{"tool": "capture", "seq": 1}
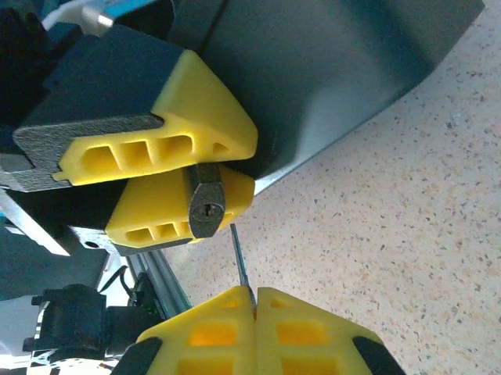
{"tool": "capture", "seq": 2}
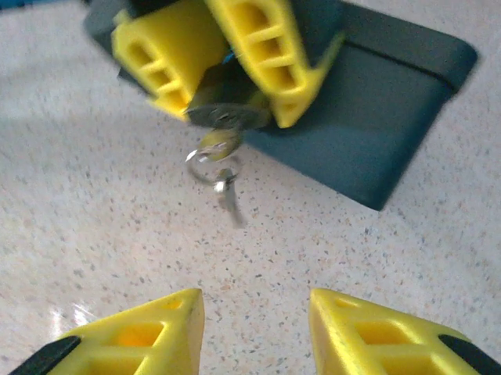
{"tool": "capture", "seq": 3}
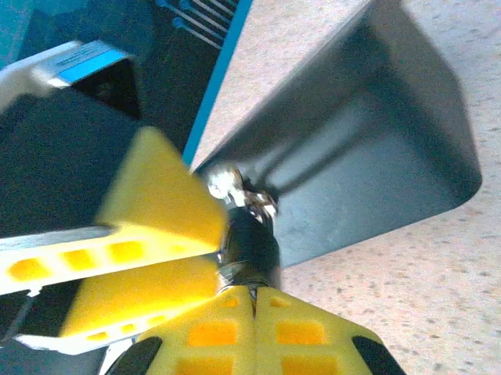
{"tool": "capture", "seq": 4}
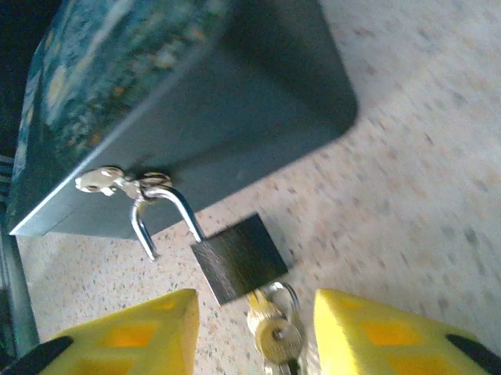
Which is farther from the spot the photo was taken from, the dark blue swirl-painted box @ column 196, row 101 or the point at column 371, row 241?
point at column 371, row 241
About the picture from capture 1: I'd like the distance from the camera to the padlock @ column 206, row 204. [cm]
10.8
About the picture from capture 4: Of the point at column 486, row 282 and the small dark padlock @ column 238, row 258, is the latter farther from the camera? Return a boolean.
True
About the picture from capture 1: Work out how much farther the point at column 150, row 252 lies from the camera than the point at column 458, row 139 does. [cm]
32.9
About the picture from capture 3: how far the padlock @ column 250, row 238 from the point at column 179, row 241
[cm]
3.6
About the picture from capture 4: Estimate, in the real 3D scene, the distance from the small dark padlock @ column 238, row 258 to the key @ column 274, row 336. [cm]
3.4
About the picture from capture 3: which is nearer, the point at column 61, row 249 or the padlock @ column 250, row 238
point at column 61, row 249
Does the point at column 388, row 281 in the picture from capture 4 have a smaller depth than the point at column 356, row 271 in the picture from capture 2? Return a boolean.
True
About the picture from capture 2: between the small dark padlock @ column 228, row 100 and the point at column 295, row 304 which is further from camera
point at column 295, row 304
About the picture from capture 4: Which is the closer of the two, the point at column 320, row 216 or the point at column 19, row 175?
point at column 320, row 216
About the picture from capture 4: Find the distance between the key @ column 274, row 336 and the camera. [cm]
11.9
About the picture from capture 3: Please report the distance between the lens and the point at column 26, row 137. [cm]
7.7
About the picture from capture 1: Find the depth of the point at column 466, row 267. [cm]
17.4
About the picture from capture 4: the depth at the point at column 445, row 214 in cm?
9.6
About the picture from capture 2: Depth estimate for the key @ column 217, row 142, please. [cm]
11.8
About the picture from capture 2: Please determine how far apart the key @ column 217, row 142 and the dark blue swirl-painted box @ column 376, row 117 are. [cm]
6.6
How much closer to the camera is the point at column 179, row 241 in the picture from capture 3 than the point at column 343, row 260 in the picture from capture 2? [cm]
14.1
